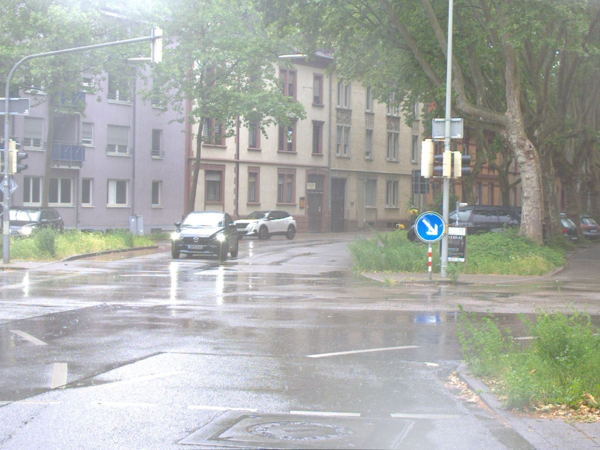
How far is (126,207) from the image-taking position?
67.6m

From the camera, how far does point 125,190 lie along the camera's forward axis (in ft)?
222

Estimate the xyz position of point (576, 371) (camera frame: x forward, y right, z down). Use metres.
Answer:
(10.23, 2.19, 1.16)

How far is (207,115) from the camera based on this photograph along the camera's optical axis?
63875 millimetres

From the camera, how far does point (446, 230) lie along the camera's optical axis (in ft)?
90.7

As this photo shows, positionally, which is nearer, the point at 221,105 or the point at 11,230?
the point at 11,230

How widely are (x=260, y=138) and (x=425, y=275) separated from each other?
2027 inches

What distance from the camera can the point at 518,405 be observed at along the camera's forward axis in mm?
9553

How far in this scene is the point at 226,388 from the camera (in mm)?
10334

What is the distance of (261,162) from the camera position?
3095 inches

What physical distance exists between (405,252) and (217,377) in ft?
71.7

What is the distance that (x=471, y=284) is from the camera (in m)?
27.5

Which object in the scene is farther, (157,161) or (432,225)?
(157,161)

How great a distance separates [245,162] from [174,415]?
2687 inches

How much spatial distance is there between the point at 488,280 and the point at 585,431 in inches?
744

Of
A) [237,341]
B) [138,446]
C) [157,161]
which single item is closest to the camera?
[138,446]

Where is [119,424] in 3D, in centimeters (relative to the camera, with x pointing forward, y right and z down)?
(861, -121, 133)

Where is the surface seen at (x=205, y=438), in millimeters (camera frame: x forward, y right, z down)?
(8321, -614, 1371)

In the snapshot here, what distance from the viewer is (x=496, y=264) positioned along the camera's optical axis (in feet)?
108

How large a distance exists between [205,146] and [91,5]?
22129mm

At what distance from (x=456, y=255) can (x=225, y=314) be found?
13839 mm

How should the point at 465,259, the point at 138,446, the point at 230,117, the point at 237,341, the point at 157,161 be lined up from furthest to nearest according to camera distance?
the point at 157,161, the point at 230,117, the point at 465,259, the point at 237,341, the point at 138,446
